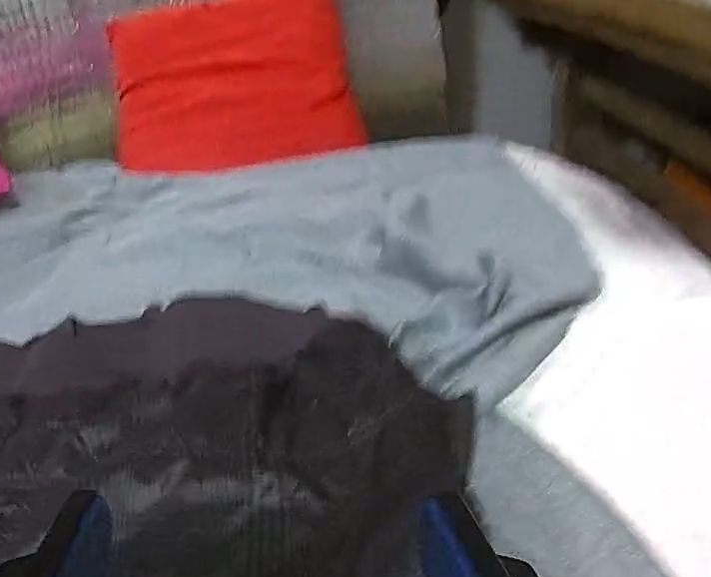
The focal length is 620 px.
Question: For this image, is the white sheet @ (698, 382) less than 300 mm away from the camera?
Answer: nope

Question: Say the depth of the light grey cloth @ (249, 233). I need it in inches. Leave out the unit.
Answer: 25.9

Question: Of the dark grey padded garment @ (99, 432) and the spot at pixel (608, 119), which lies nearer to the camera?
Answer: dark grey padded garment @ (99, 432)

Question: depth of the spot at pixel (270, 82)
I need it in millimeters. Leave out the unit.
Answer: 950

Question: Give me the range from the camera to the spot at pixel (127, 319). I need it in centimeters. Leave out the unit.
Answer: 53.7

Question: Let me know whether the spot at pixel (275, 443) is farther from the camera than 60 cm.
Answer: nope

